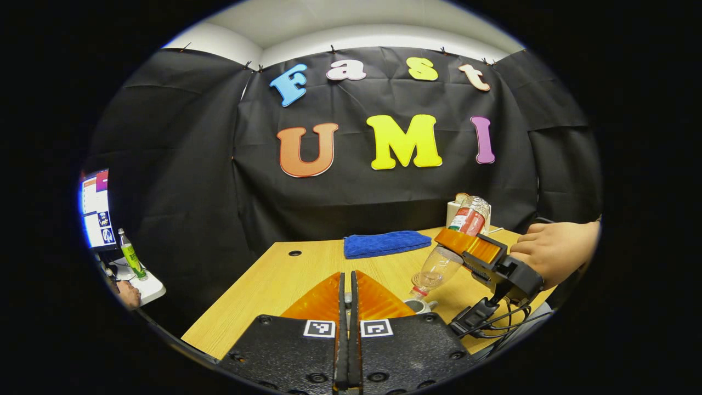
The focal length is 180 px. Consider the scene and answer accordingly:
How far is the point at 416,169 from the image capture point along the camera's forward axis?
29.60 inches

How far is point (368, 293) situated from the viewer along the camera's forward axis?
3.92 inches

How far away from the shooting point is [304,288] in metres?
0.40

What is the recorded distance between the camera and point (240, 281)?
0.40 m

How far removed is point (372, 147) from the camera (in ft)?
2.53

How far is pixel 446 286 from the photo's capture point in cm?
34.6

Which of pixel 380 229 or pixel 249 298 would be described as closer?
pixel 249 298

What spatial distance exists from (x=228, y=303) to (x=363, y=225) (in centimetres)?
64.3

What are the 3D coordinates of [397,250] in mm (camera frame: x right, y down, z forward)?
(175, 211, 587)

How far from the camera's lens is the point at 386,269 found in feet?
1.60

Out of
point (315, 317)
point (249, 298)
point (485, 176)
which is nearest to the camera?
point (315, 317)

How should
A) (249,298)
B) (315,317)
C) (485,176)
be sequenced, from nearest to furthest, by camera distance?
(315,317), (249,298), (485,176)

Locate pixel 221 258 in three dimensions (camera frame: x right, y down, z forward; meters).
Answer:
(-0.616, 0.327, 0.641)

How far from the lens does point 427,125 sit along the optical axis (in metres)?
0.72

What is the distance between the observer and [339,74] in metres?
0.77

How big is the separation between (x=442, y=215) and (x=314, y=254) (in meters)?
0.62

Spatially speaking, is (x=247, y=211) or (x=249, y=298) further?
(x=247, y=211)

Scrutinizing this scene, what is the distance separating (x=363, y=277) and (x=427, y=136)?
32.12 inches

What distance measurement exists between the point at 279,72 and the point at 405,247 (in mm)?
1332

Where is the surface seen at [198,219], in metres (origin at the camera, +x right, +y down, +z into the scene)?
(-0.665, 0.100, 0.562)

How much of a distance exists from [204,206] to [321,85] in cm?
92.6

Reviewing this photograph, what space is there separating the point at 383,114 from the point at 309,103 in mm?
405

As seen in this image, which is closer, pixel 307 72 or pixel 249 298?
pixel 249 298
